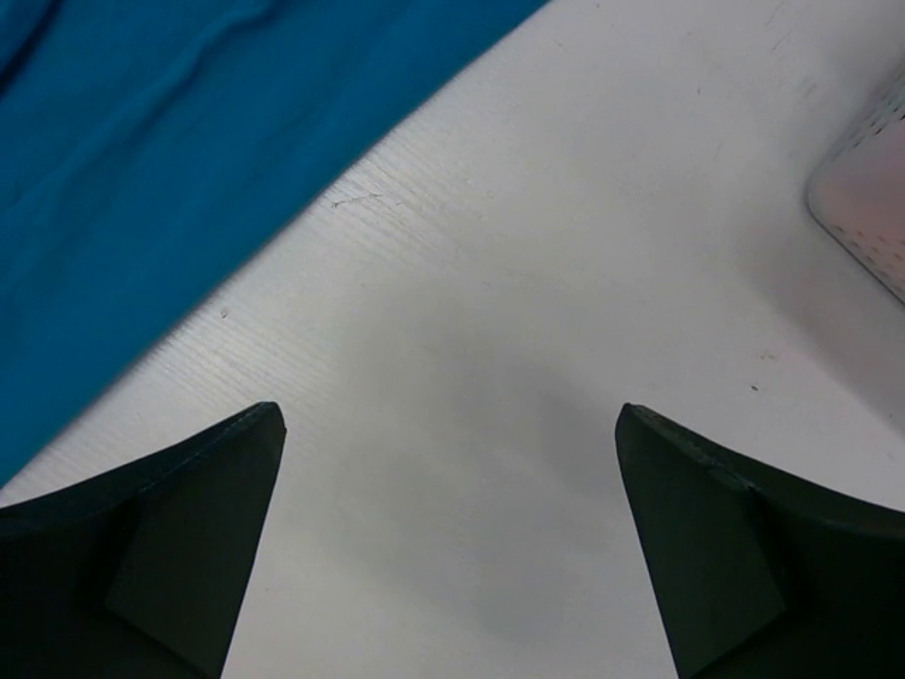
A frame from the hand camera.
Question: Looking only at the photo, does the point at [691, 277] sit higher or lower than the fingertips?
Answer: Higher.

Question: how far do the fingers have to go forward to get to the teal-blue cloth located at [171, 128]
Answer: About 13.1 cm.

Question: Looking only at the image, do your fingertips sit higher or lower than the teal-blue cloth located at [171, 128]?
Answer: Lower.

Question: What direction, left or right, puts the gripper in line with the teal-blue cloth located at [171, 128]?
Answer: Left.

